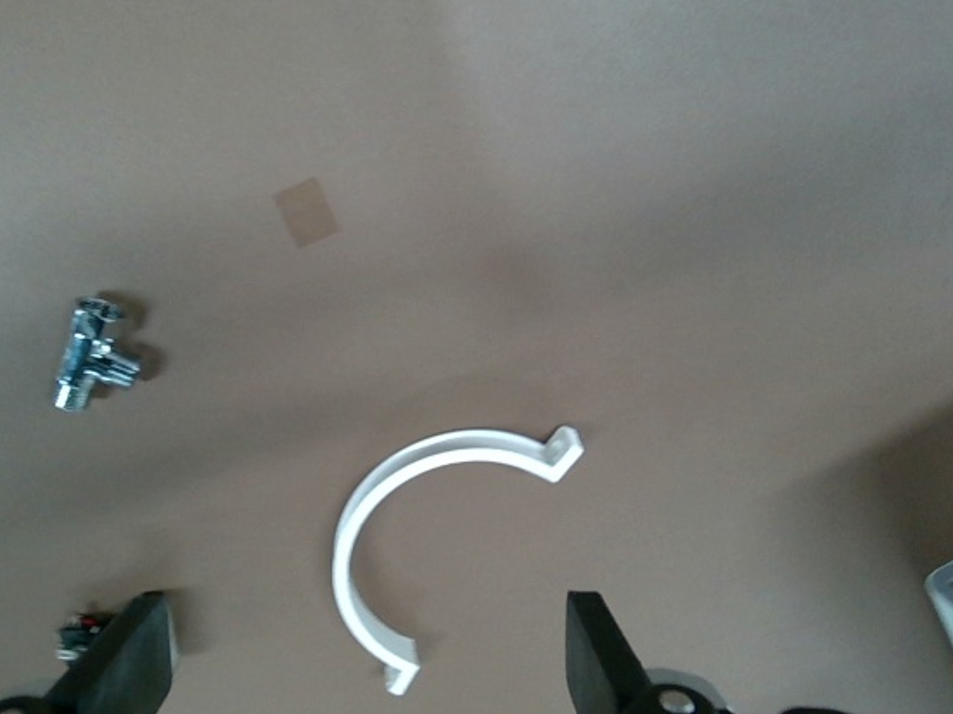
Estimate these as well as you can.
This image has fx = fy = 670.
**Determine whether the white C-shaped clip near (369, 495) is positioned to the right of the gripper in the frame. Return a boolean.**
false

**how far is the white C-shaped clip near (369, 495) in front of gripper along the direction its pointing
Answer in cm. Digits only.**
21.1

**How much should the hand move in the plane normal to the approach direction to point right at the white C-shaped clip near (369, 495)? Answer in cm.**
1.5 left and 3.6 down

